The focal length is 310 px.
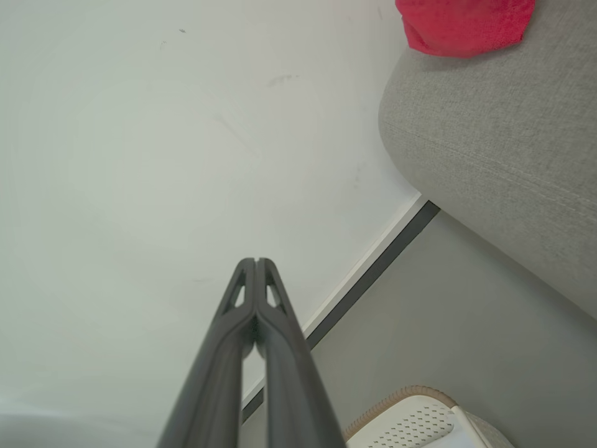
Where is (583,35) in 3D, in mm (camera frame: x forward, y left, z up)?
(204, -174, 115)

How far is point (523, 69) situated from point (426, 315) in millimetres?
477

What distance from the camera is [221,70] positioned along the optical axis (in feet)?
1.610

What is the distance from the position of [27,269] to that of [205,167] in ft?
1.440

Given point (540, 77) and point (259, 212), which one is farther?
point (259, 212)

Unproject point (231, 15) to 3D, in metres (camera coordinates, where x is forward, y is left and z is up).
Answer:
(0.463, 0.101, 0.310)

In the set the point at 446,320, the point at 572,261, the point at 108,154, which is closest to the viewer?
the point at 572,261

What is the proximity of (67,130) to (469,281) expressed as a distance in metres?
0.744

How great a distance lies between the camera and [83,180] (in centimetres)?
51.1

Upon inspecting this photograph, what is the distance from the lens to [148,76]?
47.0cm

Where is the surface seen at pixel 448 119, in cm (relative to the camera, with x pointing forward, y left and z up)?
(30.1, -13.4, 9.4)

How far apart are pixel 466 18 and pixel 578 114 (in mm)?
117

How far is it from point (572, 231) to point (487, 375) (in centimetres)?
37.2

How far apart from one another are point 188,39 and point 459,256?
1.980 ft

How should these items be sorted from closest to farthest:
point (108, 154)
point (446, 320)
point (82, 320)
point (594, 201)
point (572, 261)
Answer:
1. point (594, 201)
2. point (572, 261)
3. point (108, 154)
4. point (446, 320)
5. point (82, 320)

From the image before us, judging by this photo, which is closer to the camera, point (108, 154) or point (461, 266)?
point (108, 154)

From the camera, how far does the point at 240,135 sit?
1.781 feet

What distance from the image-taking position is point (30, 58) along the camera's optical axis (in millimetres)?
419

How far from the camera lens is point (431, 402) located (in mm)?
412

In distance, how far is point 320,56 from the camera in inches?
20.38

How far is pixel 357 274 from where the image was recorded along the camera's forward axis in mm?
734

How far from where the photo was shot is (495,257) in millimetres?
557
